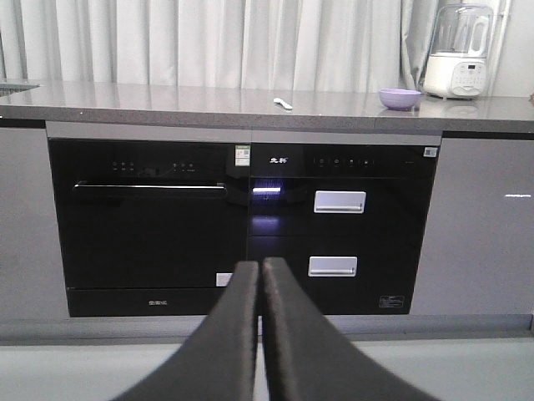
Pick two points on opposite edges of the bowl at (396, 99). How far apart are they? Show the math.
Actual size ~ 11.6 cm
Edges: (380, 99), (418, 99)
Size in pixels = 418 - 380 = 38 px
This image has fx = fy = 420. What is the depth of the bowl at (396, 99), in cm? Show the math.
Depth = focal length * actual size / size in pixels = 420 * 11.6 / 38 = 128.2 cm
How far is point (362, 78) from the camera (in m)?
1.83
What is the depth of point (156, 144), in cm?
122.8
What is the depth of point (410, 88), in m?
1.85
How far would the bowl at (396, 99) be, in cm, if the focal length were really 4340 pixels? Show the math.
Depth = focal length * actual size / size in pixels = 4340 * 11.6 / 38 = 1324.8 cm
